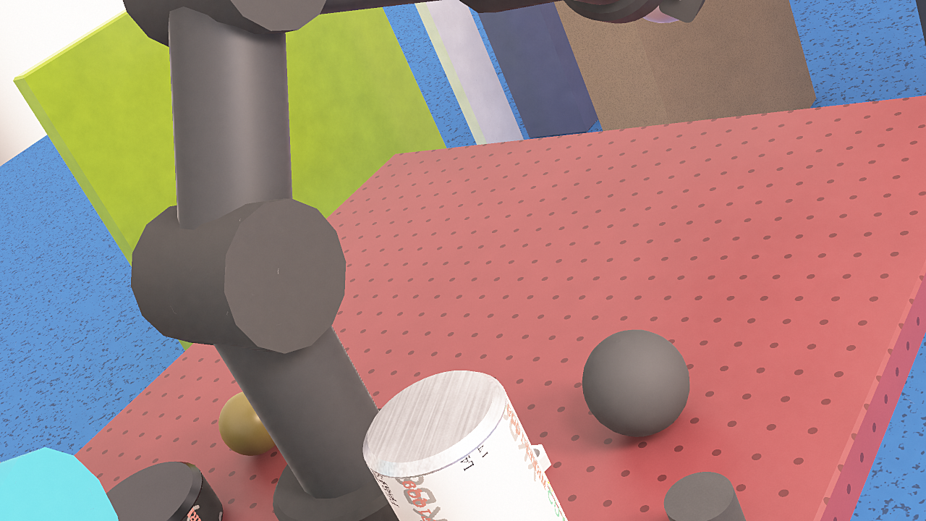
1. The spot at pixel (410, 377) is less than 200 centimetres from camera, true? (Y/N)
Y
2. How far back from the lens is the spot at pixel (99, 37) (cm)? Round it. Say it as you would aloud.
one hundred ninety-one centimetres
3. Please report the distance between the lens and the ball seen at (636, 383). [cm] Round it. Say it as you would aloud.
fifty-six centimetres
